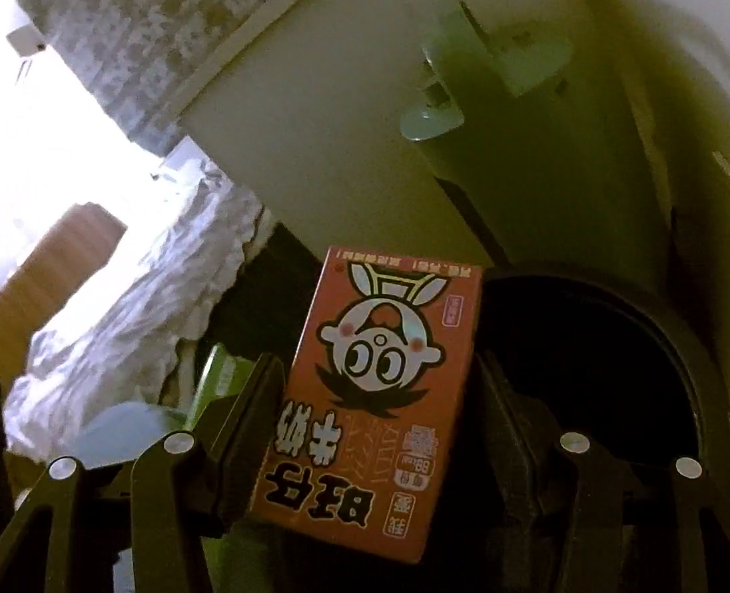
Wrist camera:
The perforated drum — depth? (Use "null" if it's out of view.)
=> null
Locate a red milk carton and estimate the distance from the camera (centimeters). (Use "null" if it's out of view.)
=> (382,400), 10.7 centimeters
